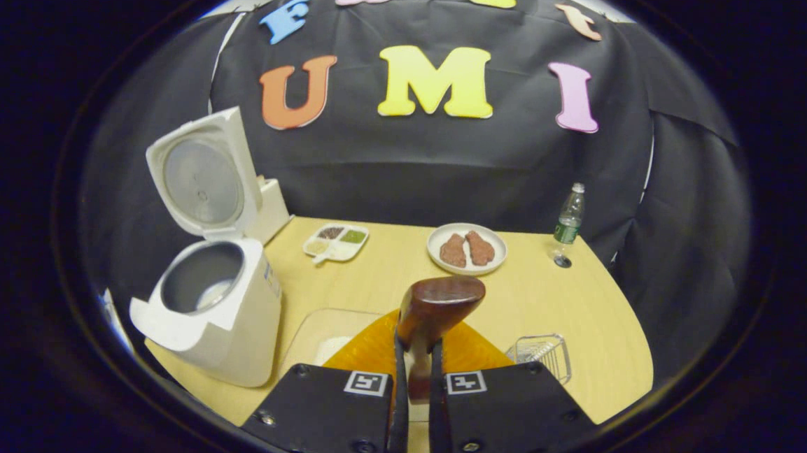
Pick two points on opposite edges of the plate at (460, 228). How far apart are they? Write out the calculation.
Actual size ≈ 20.6 cm
Edge pixels: (427, 244), (506, 253)
Size in pixels = √((506 − 427)² + (253 − 244)²) = 80 px
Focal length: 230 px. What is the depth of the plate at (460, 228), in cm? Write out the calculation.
Distance from the camera = focal length × actual size ÷ size in pixels = 230 × 20.6 ÷ 80 = 59.2 cm
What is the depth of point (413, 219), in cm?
78.5
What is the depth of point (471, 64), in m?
0.54
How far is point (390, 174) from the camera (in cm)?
72.2
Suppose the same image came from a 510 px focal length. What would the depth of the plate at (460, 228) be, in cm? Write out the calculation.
Distance from the camera = focal length × actual size ÷ size in pixels = 510 × 20.6 ÷ 80 = 131.3 cm
